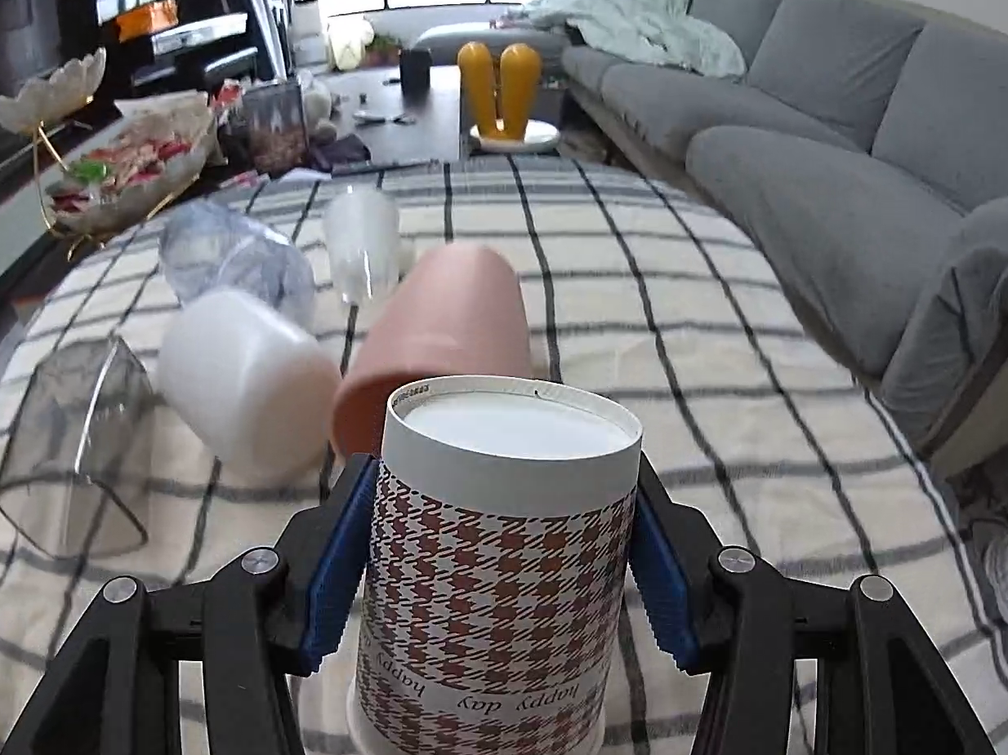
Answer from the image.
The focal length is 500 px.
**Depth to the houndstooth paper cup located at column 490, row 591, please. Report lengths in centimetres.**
7.3 cm

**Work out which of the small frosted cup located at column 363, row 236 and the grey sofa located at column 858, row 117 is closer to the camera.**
the small frosted cup

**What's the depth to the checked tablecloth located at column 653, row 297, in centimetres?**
30.0 cm

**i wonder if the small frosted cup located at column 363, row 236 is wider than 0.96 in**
yes

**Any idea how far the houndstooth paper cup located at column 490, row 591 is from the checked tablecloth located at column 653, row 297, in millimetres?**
255 mm

